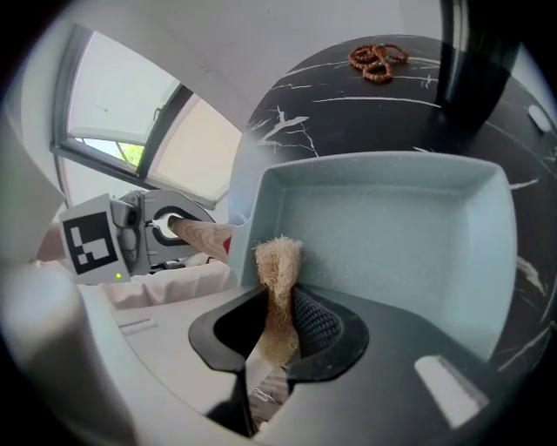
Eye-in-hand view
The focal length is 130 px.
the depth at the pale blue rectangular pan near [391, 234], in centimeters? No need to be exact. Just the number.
8

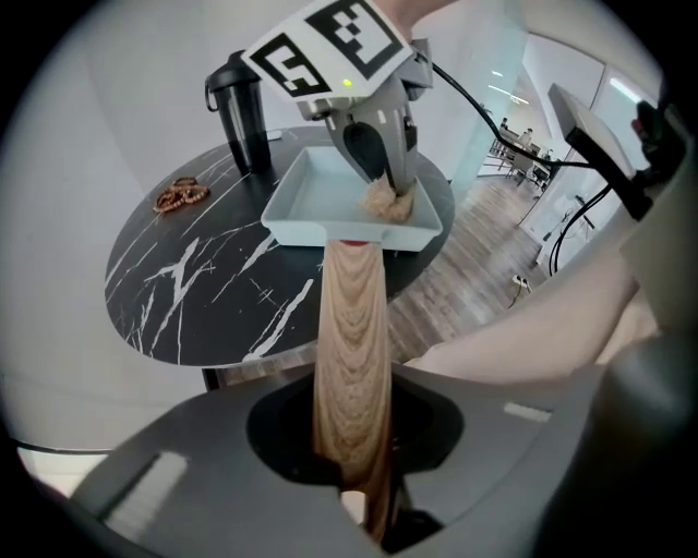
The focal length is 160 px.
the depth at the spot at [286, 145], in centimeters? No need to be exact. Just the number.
36

